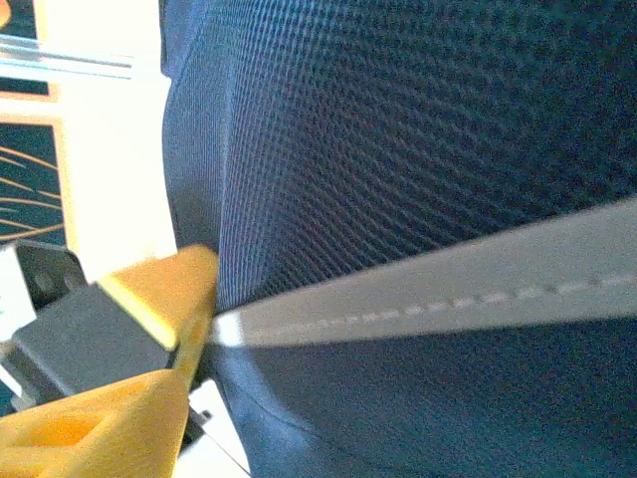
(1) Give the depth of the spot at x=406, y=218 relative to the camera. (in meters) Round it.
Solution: 0.08 m.
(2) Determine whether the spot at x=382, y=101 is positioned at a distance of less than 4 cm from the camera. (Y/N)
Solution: N.
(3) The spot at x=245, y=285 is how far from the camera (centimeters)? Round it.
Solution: 12 cm.
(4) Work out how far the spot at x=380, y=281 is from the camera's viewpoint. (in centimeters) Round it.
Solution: 8 cm.
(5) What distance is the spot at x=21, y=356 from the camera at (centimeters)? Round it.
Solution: 13 cm.
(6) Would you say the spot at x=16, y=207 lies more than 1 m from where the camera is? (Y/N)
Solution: N.
